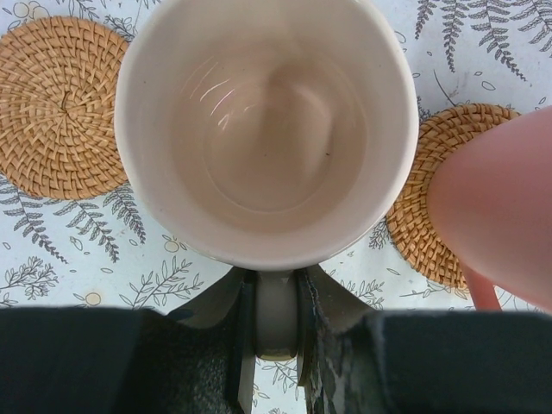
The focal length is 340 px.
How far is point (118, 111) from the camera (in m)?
0.094
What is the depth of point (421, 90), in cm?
19.2
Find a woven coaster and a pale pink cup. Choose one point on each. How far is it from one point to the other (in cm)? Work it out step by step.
Woven coaster: pixel (60, 62), depth: about 17.8 cm
Pale pink cup: pixel (489, 194), depth: about 12.1 cm
Difference across the image: about 20.6 cm
Depth difference = 17.8 - 12.1 = 5.7 cm
Distance = sqrt(difference across the image^2 + depth difference^2) = sqrt(20.6^2 + 5.7^2) = 21.4 cm
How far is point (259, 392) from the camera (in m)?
0.203
